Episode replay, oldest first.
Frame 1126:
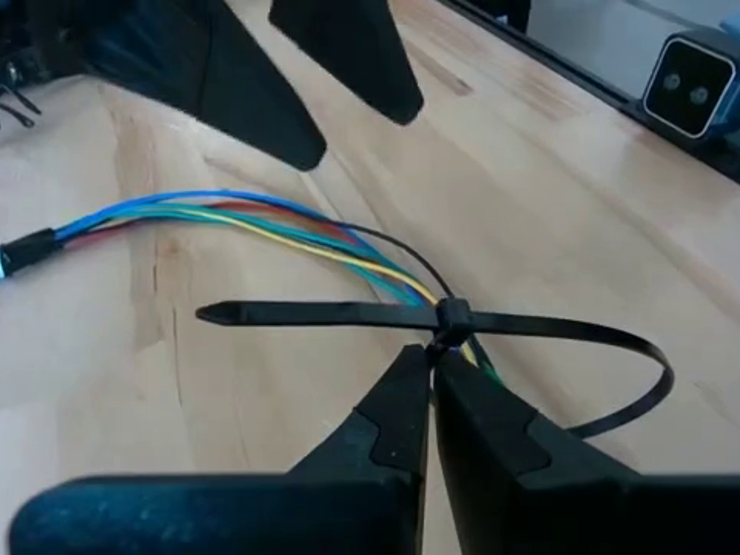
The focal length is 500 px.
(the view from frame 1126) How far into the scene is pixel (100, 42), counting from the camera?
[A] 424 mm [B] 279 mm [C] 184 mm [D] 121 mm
[D]
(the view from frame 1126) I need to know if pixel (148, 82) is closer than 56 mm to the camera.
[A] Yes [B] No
[B]
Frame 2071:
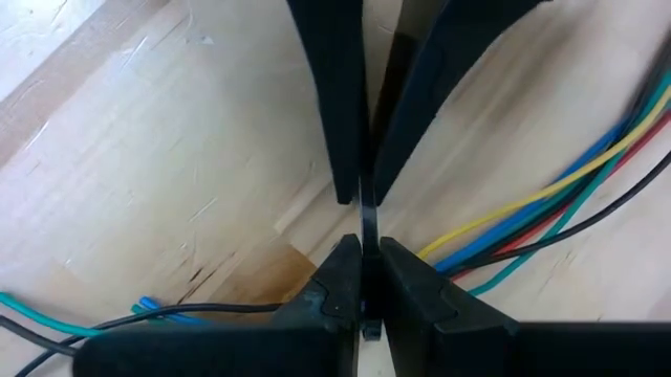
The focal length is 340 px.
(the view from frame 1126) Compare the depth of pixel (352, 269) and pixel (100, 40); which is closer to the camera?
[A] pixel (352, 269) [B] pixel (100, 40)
[B]
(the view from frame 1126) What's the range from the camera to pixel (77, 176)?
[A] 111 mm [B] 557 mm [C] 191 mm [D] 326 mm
[D]
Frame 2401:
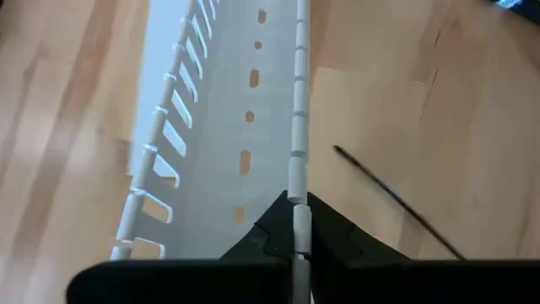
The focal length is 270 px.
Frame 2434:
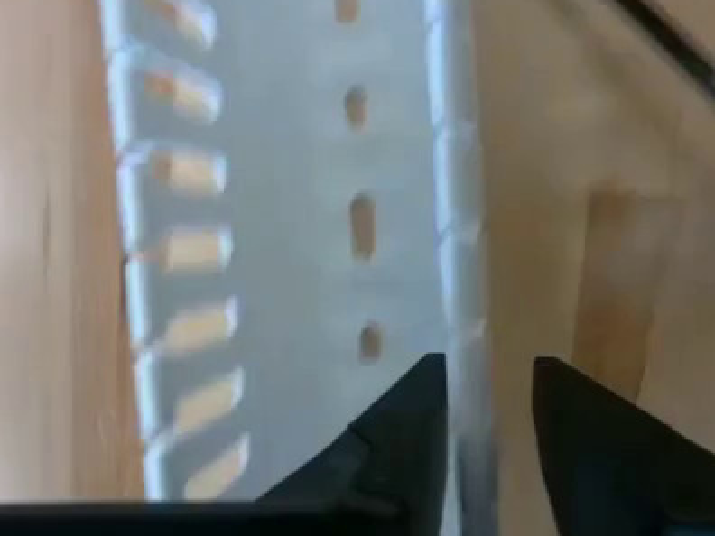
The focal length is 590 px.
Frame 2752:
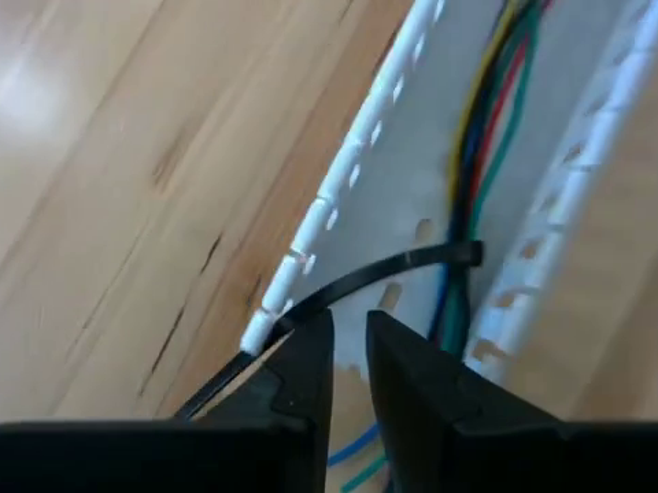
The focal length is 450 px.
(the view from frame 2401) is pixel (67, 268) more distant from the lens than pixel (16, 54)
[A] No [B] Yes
[A]
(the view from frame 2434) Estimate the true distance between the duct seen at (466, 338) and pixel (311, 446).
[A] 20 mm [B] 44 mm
[B]
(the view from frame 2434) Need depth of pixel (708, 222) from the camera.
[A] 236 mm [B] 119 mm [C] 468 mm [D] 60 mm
[B]
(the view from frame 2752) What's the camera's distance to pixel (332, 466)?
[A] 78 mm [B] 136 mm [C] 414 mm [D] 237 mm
[B]
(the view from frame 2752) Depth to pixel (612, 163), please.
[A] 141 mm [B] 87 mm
[A]
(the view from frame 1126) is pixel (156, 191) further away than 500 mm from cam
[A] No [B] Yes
[A]
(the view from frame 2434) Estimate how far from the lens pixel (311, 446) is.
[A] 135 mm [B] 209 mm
[A]
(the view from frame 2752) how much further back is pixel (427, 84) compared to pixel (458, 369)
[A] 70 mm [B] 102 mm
[A]
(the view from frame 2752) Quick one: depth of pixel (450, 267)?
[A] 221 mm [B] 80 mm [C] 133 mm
[C]
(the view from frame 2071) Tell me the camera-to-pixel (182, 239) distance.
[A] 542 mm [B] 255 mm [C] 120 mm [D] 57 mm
[C]
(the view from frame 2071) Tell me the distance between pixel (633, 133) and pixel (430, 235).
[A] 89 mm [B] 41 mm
[A]
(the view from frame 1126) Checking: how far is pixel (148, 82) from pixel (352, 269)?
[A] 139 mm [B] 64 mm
[A]
